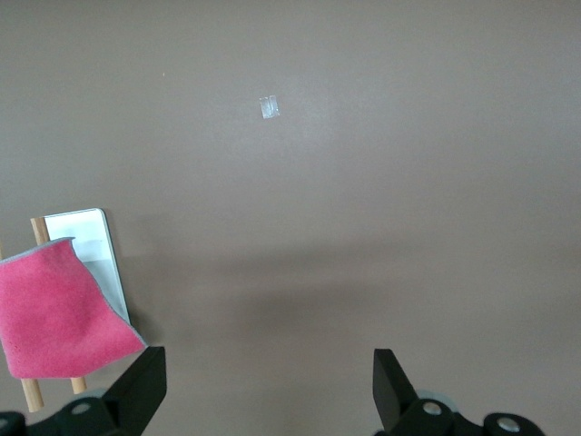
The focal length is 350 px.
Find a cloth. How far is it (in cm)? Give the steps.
Position in the image: (61, 331)
Edge pixels: (29, 250), (85, 374)
Span in pixels = √((85 - 29)² + (374 - 250)²) = 136 px
Physical span ≈ 18.1 cm
Depth = focal length · physical span / span in pixels = 350 · 18.1 / 136 = 46.6 cm
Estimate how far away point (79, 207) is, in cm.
54.5
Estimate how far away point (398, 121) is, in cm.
52.0
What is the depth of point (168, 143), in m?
0.529
